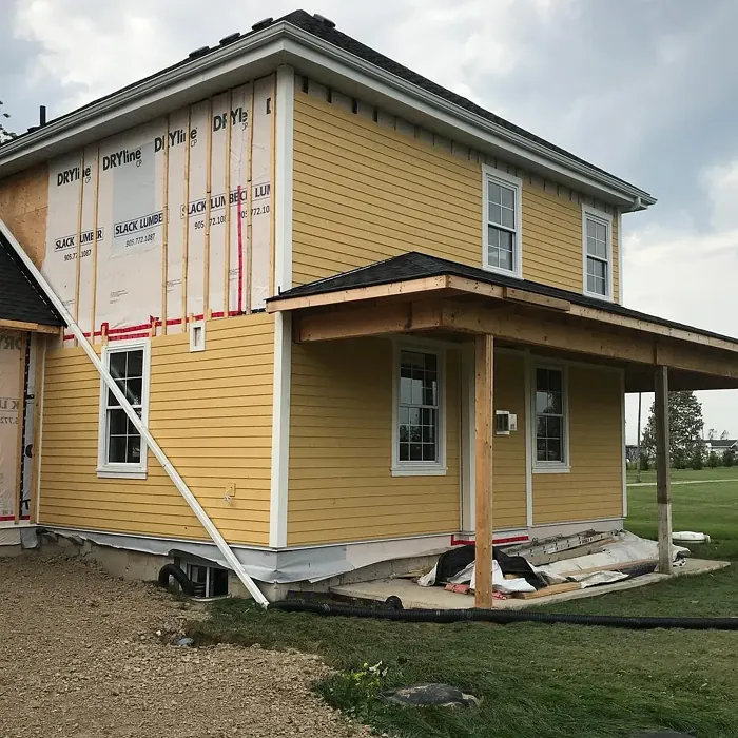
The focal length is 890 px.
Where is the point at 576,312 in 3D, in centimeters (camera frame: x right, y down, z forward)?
(211, -58, 905)

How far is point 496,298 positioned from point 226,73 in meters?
4.07

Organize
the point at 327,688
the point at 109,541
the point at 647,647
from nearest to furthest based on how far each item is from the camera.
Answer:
the point at 327,688
the point at 647,647
the point at 109,541

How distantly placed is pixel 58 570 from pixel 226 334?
3790 millimetres

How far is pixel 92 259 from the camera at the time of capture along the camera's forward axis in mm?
11797

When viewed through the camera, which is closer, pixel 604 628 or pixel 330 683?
pixel 330 683

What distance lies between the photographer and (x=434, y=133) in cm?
1164

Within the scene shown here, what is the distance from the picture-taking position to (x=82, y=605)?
902cm

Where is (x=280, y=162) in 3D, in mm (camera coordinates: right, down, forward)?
(-946, -2216, 9539)

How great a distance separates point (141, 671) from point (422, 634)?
2.40 meters

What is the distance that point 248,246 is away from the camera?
981 centimetres

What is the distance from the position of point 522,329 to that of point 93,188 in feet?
20.8

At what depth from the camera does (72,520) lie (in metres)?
11.7

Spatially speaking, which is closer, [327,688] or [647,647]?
[327,688]

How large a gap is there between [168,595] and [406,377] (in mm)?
3739

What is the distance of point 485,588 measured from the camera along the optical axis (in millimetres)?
8461

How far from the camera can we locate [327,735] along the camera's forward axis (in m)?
4.93

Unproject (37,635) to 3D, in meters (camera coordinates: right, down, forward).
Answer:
(-2.87, 2.30, 7.68)

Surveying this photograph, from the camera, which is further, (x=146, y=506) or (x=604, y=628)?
(x=146, y=506)

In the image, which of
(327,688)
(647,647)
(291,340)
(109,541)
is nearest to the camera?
(327,688)

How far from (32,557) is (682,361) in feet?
30.1

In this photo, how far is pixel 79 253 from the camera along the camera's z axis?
12.0m

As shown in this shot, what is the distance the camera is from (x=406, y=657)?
646 cm
